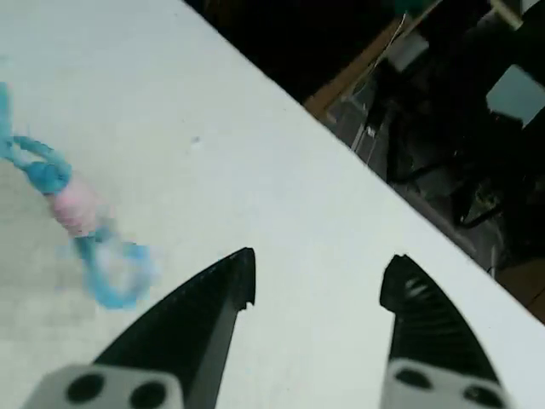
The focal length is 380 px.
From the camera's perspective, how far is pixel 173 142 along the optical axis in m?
0.359

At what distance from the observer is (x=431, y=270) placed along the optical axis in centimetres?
48.0

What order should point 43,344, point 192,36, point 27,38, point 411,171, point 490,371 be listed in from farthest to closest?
point 411,171
point 192,36
point 27,38
point 43,344
point 490,371

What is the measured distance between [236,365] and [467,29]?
1886 millimetres

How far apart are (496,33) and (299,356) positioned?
71.39 inches

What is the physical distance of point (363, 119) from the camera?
1.851 meters

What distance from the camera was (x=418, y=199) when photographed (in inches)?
69.60

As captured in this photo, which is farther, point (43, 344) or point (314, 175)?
point (314, 175)

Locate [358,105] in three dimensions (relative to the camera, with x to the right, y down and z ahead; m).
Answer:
(0.380, -0.490, 1.891)

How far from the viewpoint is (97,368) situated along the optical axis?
0.075 meters

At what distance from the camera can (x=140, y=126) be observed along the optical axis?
348 mm

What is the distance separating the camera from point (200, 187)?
1.161 ft

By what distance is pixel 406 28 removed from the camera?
43.42 inches

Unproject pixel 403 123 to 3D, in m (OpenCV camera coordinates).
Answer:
(0.641, -0.428, 2.018)

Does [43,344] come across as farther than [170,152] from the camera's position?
No

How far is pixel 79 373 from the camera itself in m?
0.074

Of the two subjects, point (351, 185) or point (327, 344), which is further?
point (351, 185)

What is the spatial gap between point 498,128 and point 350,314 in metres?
1.658

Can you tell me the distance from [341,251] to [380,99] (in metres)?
1.779

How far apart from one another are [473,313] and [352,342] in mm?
209

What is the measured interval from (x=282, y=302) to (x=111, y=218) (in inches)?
6.37

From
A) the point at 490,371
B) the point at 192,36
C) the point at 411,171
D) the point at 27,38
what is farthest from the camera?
the point at 411,171

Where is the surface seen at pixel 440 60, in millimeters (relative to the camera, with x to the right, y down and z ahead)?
(772, -699, 1863)
